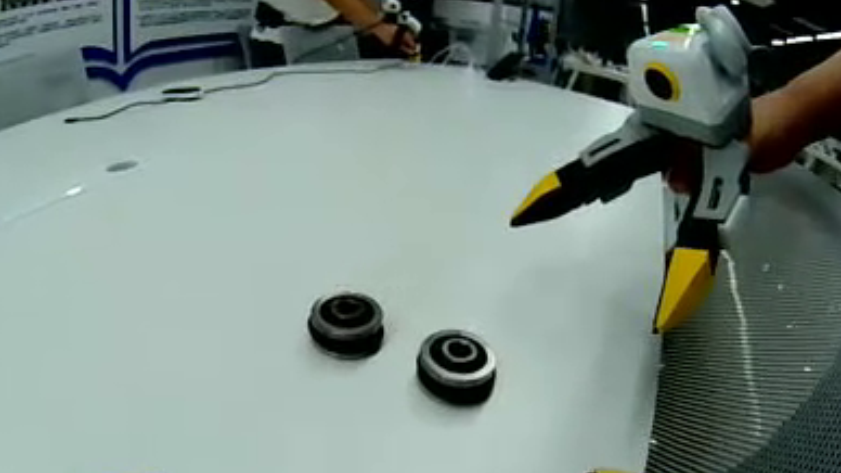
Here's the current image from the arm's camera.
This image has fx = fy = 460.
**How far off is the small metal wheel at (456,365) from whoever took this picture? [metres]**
0.229 m

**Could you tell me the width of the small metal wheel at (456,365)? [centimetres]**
4.1 cm

